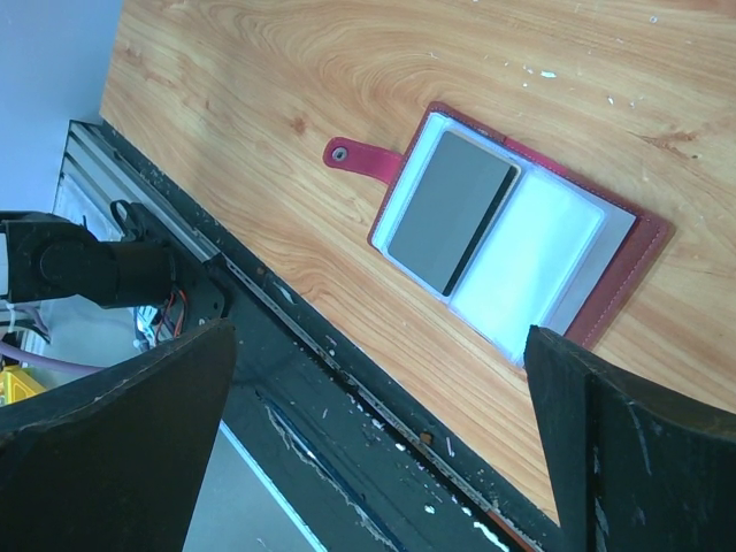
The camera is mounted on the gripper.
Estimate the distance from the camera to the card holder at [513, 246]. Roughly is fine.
Maybe 26 centimeters.
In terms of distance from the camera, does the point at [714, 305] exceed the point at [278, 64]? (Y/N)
N
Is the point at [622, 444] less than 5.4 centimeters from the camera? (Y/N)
N
